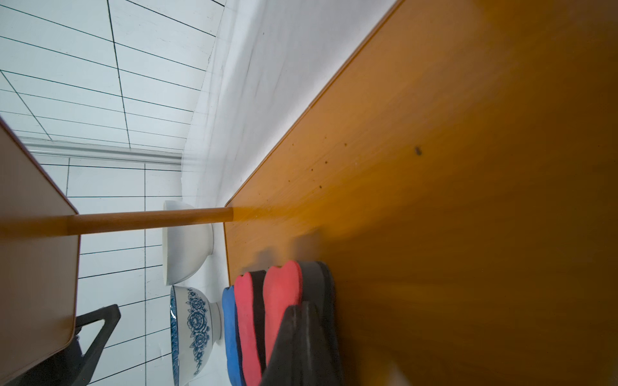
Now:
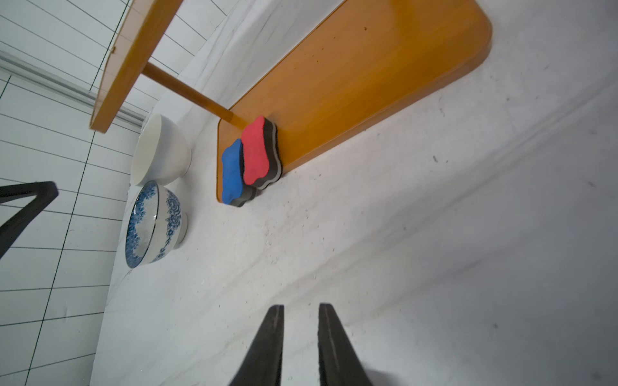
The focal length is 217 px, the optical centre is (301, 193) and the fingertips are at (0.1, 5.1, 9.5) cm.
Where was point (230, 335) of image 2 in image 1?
out of view
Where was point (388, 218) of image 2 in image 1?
out of view
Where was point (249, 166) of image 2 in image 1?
[246, 358]
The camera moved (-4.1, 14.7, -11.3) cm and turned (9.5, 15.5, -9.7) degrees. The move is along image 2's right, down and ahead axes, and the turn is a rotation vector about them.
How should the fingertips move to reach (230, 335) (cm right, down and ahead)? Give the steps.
Same point in image 1: out of view, so can't triangulate
Depth: about 23.0 cm
Right of the camera: about -7.5 cm
Down from the camera: about 14.1 cm
From the fingertips = (right, down, depth) - fingertips = (-7.5, 14.1, 23.0) - (0.1, 5.1, 9.5) = (-7.6, 9.0, 13.5) cm
Would closing now pinch that exact spot? no
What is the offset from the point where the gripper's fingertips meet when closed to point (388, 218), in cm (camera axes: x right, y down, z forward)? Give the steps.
Same point in image 1: out of view, so can't triangulate
Depth: about 15.7 cm
Right of the camera: about 6.4 cm
Down from the camera: about 1.7 cm
From the fingertips = (right, down, depth) - fingertips = (6.4, 1.7, 15.7) - (0.1, 5.1, 9.5) = (6.3, -3.4, 6.2) cm
Would closing now pinch that exact spot? no
